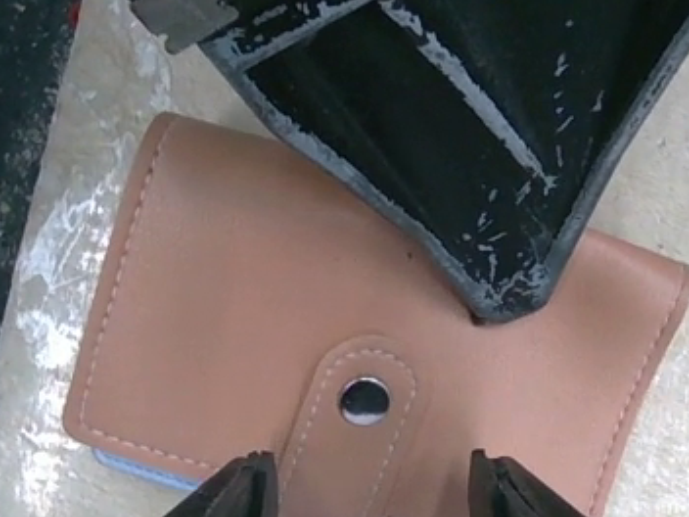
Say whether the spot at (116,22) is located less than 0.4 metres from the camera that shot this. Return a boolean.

true

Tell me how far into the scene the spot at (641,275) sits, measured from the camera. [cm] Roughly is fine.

16 centimetres

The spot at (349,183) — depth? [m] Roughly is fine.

0.12 metres

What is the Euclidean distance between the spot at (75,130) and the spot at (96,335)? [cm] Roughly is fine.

5 centimetres

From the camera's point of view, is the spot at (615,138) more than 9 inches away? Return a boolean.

false

